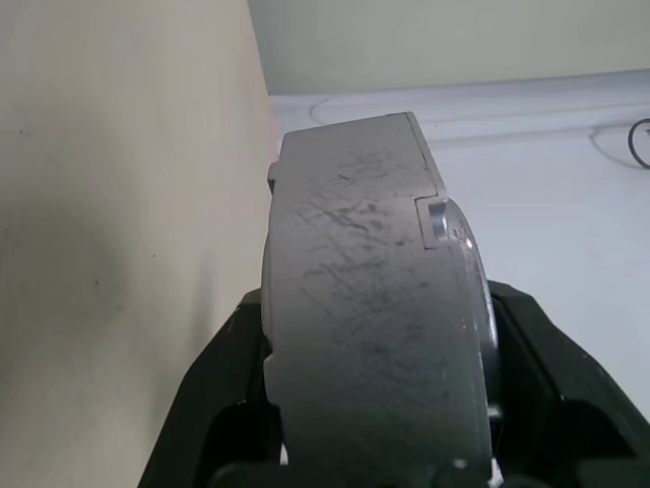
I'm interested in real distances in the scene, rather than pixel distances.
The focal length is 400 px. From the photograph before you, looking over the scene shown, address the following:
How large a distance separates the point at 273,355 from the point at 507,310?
44mm

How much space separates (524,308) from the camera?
75mm

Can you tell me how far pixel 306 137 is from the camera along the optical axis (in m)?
0.097

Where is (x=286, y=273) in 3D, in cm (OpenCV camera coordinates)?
(-0.6, 0.5, 6.7)

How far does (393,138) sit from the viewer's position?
0.089 m

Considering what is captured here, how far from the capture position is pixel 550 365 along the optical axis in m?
0.062

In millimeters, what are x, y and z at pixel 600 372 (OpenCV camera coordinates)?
(45, 21, 65)

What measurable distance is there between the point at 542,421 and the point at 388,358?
0.99 inches

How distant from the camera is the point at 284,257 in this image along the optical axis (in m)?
0.068

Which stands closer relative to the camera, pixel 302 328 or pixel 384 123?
pixel 302 328

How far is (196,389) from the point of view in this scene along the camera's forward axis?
0.063 meters

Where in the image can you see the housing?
(377, 306)

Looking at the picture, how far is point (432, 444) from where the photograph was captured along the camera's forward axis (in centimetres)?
5.8

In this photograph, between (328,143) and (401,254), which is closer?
(401,254)

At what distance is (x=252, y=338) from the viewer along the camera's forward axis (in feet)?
0.235

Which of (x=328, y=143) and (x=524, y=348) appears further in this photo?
(x=328, y=143)

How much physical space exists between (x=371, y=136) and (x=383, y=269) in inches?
1.56

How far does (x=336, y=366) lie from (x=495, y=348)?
0.028 metres
